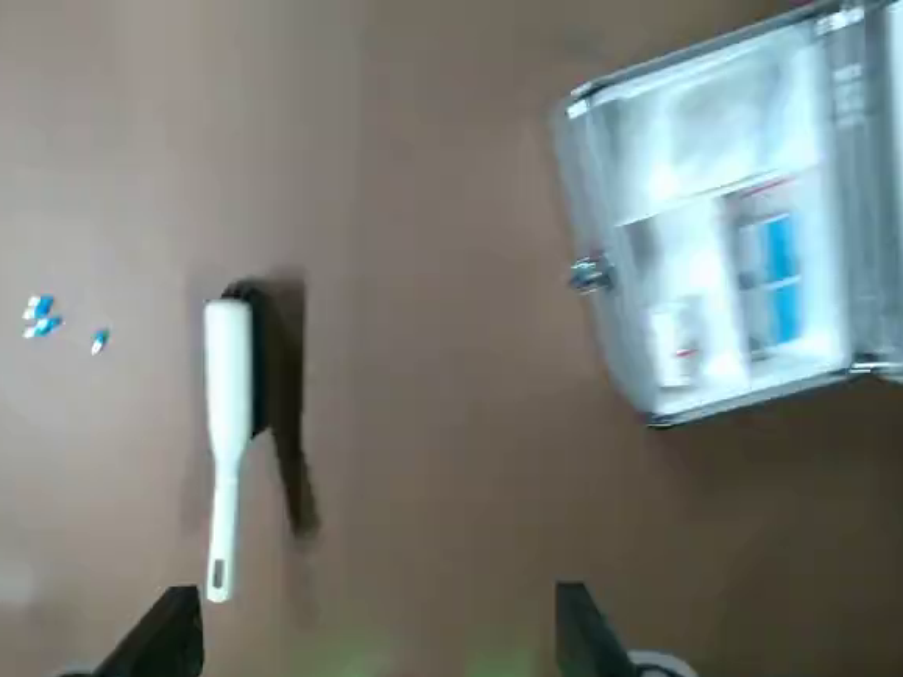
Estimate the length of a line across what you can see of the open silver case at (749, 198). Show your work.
True span ~ 25.1 cm
Edges: (728, 33), (776, 396)
Apparent span = sqrt((776 - 728)**2 + (396 - 33)**2) = 366 px
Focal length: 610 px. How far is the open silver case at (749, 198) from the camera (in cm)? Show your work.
Distance from the camera = focal length * true span / apparent span = 610 * 25.1 / 366 = 41.8 cm
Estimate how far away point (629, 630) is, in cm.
64.0
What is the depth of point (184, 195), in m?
0.526
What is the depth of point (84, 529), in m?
0.639
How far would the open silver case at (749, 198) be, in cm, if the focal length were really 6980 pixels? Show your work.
Distance from the camera = focal length * true span / apparent span = 6980 * 25.1 / 366 = 478.7 cm
